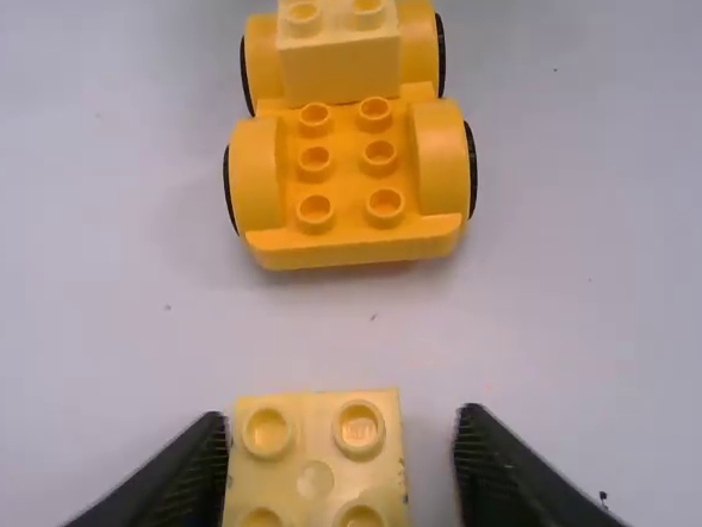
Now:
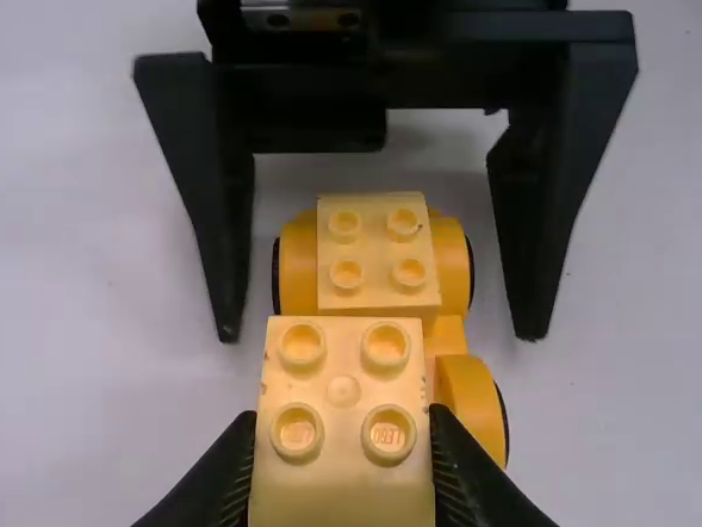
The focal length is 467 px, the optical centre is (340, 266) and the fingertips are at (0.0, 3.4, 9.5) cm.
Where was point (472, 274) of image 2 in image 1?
[441, 50]
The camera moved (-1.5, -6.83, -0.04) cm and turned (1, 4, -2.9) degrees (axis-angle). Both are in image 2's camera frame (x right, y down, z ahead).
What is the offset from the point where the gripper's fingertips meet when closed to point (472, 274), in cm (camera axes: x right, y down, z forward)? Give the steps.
Same point in image 1: (441, 50)
Lens distortion: small
Corrected for the turn = (441, 50) rotated by (-1, -4, 2.9) degrees = (417, 67)
Shift in y = 67 − 274 = -207 px
Pixels from centre = 67 − 266 = -199 px
Depth = (focal length × move down − pixels from centre × move ahead) / shift = (467 × (-6.83) − (-199) × (-0.04)) / (-207) = (-3189.61 − 7.96) / (-207) = -3197.57 / (-207) = 15.4 cm
Right of the camera = (x − centre x) × depth / focal length = (472 − 340) × 15.4 / 467 = 4.4 cm
Down from the camera = (y − centre y) × depth / focal length = (274 − 266) × 15.4 / 467 = 0.3 cm
From the fingertips = (right, down, depth) − fingertips = (4.4, 0.3, 15.4) − (0.0, 3.4, 9.5) = (4.4, -3.1, 5.9) cm
If I closed now, would that point be between the fingertips? no
